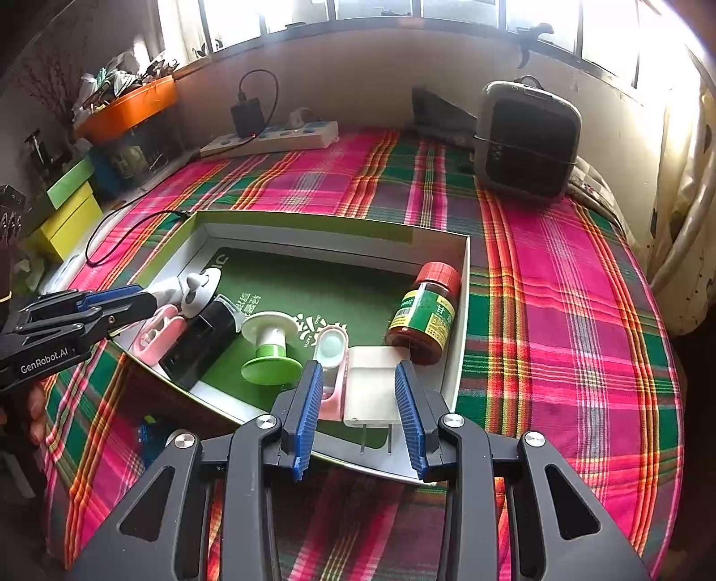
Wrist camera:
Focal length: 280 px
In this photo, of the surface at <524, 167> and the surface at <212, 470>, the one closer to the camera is the surface at <212, 470>.
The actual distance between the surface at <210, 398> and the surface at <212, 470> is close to 3.9 inches.
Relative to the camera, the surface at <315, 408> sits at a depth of 3.9 inches.
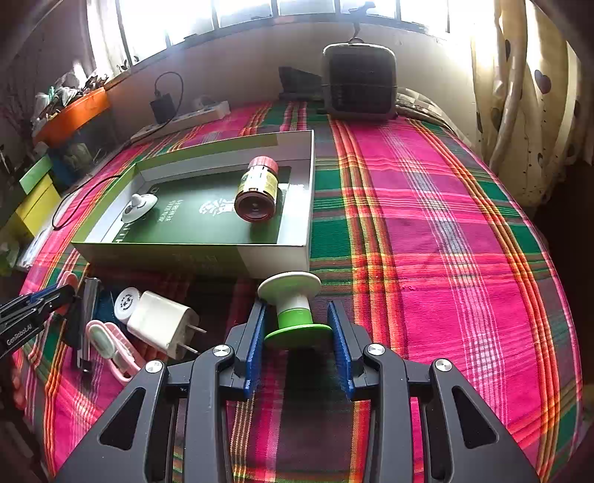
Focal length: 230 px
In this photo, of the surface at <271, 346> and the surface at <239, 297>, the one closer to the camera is the surface at <271, 346>.
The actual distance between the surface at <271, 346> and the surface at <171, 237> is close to 5.5 inches.
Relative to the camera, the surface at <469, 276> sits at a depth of 5.1 inches.
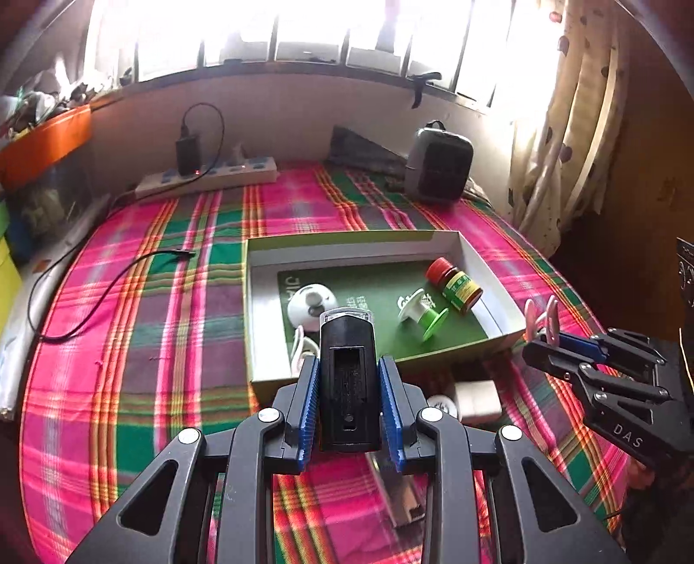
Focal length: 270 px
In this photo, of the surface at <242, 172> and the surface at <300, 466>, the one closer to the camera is the surface at <300, 466>.
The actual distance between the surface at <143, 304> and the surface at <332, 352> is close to 8.4 inches.
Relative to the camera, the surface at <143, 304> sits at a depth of 8.1 inches.
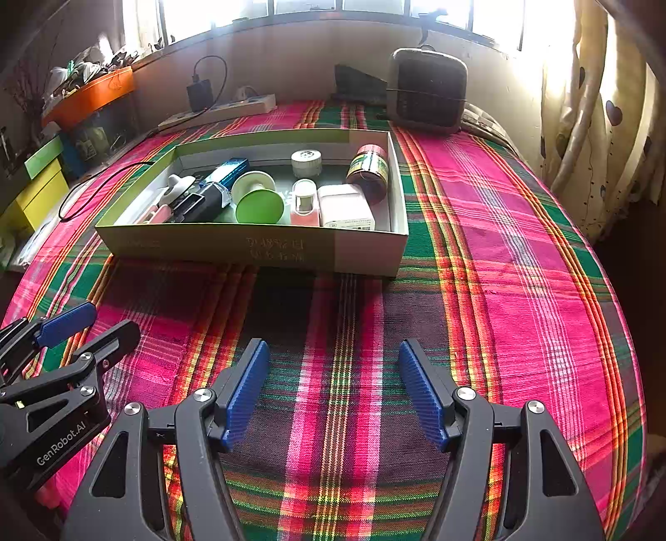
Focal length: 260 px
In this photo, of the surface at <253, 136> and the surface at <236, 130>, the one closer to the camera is the surface at <253, 136>.
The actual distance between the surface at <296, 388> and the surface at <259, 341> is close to 1.1 inches.
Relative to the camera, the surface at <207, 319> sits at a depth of 5.3 inches.
